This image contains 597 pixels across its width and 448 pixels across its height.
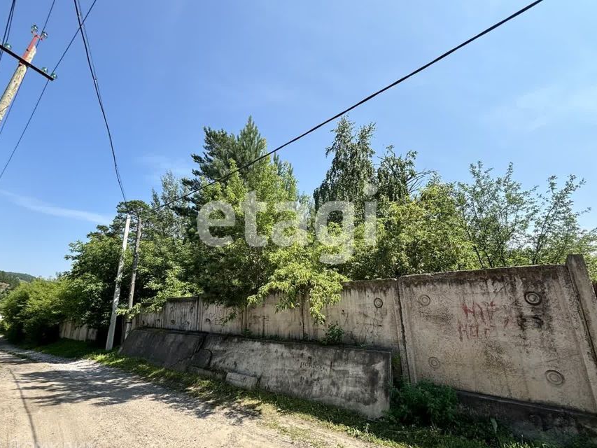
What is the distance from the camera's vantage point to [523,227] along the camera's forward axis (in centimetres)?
969

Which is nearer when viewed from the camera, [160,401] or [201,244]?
[160,401]

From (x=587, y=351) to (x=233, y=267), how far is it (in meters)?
6.45

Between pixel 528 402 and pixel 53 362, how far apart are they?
16086 millimetres

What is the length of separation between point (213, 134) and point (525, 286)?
16488 mm

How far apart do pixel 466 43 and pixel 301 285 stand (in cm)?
506

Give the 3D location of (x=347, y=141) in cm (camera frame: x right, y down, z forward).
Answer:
(279, -476, 1597)

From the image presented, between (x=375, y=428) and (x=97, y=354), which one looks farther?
(x=97, y=354)

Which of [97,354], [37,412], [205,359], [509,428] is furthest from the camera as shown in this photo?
[97,354]

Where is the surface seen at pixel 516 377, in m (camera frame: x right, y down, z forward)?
(3.19, 2.25, 4.15)

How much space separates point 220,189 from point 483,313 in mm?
6607

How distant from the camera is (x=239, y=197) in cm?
729

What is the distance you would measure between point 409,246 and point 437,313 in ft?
9.33

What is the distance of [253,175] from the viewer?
8.05m

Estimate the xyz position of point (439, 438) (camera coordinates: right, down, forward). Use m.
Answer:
(1.93, 2.94, 3.84)

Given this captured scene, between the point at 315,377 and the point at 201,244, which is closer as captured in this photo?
the point at 315,377

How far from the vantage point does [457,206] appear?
10.3m

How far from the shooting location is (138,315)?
12695 mm

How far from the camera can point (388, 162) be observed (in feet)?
50.6

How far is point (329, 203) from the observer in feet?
47.5

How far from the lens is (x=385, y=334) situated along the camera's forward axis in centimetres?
544

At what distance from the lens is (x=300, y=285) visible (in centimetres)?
615

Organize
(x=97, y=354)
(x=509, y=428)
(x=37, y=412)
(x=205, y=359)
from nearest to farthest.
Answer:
(x=509, y=428) < (x=37, y=412) < (x=205, y=359) < (x=97, y=354)
